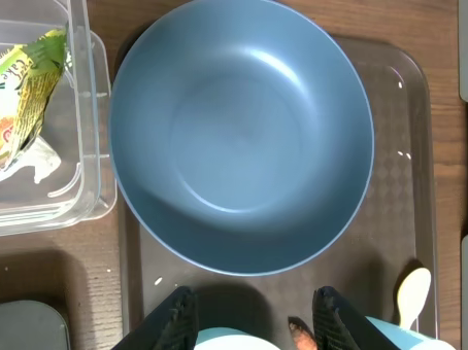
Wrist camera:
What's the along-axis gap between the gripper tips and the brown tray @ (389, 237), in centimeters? Moving straight along its axis, the tool tip reaches the level of the brown tray @ (389, 237) after 21.2 cm.
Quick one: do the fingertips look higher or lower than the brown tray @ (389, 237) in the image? The fingertips are lower in the image.
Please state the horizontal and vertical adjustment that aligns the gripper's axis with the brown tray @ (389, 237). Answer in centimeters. The sideways and vertical offset from the gripper's axis to the brown tray @ (389, 237) is 13.9 cm to the right and 12.5 cm down.
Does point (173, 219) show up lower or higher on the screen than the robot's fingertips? Point (173, 219) is higher in the 2D image.
